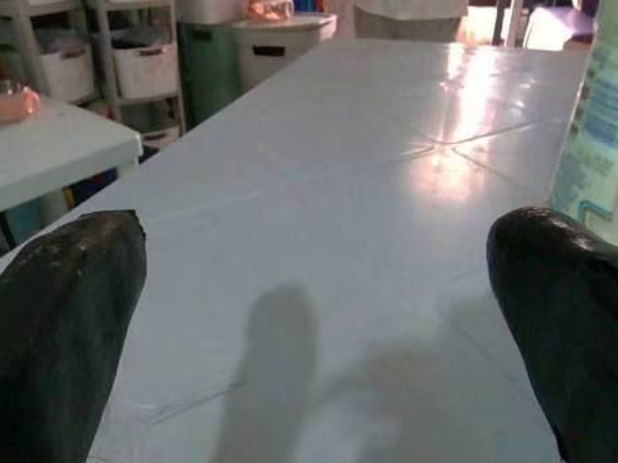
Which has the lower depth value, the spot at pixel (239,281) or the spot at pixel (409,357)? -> the spot at pixel (409,357)
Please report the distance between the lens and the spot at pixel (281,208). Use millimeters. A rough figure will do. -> 295mm
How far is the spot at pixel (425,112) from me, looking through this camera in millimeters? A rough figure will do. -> 469mm
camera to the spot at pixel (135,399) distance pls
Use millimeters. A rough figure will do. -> 177mm
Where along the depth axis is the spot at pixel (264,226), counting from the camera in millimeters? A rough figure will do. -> 278mm
